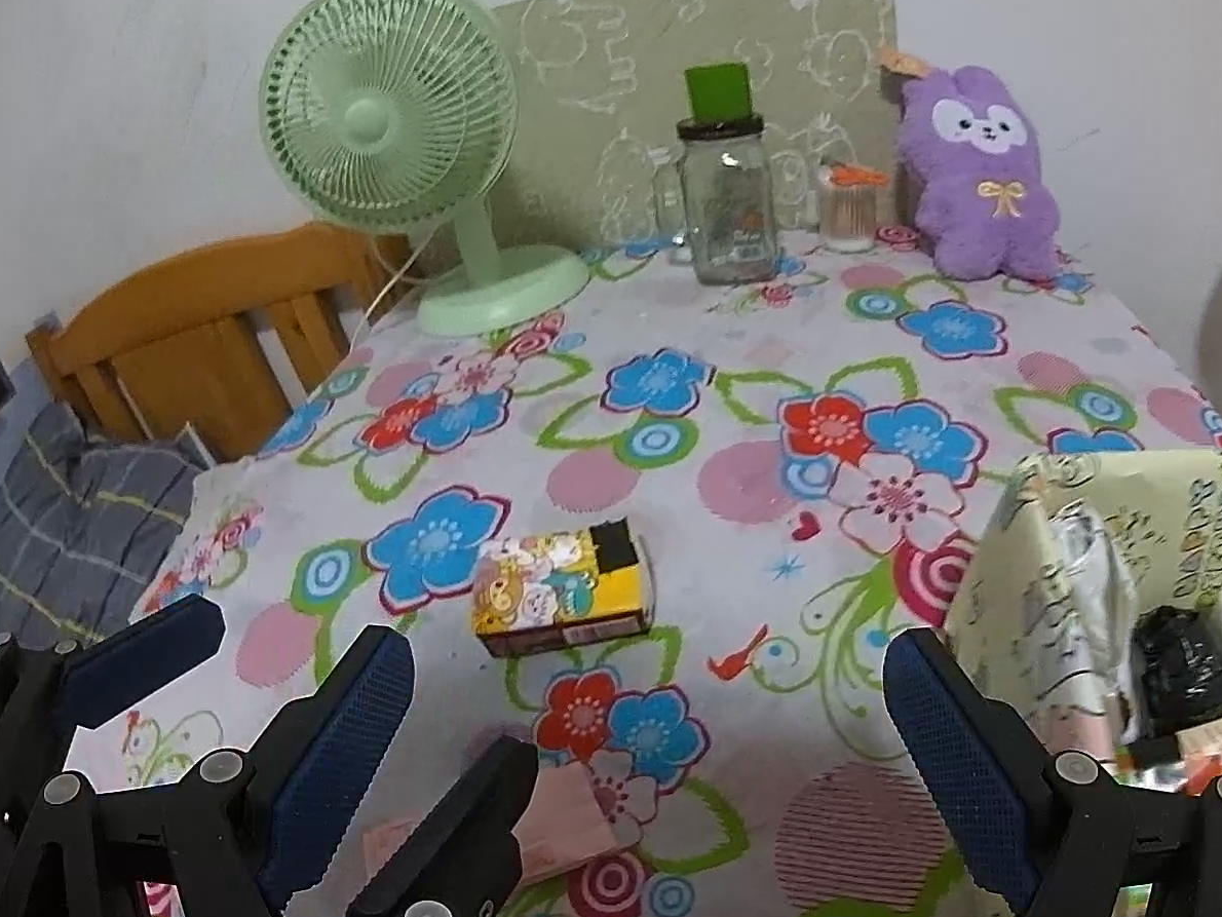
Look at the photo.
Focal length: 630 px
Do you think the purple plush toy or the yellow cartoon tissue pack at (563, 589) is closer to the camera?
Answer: The yellow cartoon tissue pack
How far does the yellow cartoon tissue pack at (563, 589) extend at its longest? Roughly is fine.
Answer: 3 inches
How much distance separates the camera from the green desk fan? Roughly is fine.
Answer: 14 inches
